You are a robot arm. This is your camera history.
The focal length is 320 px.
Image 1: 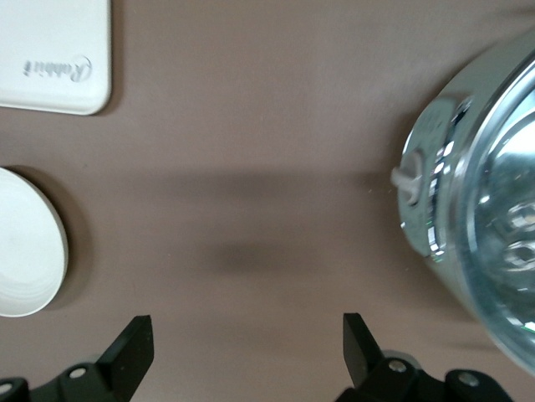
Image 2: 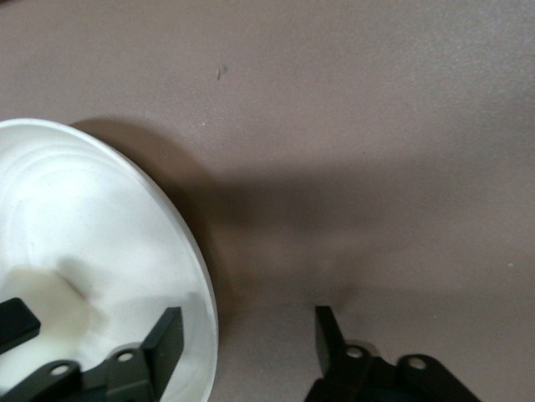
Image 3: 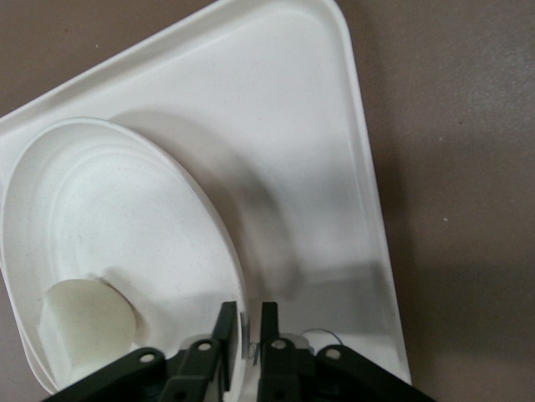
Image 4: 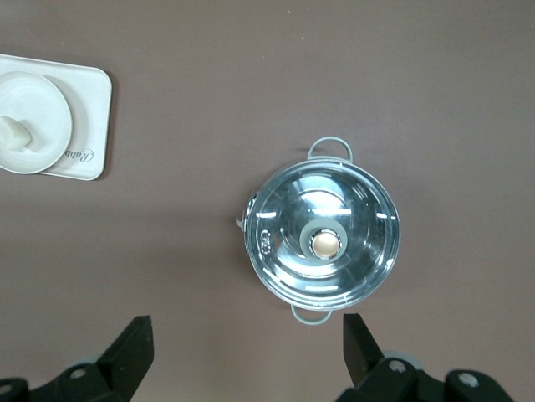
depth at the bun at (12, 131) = 24.1 inches.
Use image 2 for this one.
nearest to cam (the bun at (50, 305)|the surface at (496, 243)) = The surface at (496, 243).
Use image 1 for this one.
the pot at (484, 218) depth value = 7.2 inches.
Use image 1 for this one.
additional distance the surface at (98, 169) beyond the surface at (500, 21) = 4.1 inches.
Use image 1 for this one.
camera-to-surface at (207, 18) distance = 12.6 inches.
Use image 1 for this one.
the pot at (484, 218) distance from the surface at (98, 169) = 15.1 inches.
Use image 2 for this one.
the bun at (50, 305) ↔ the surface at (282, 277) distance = 6.2 inches.
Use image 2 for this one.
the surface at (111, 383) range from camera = 3.8 inches.
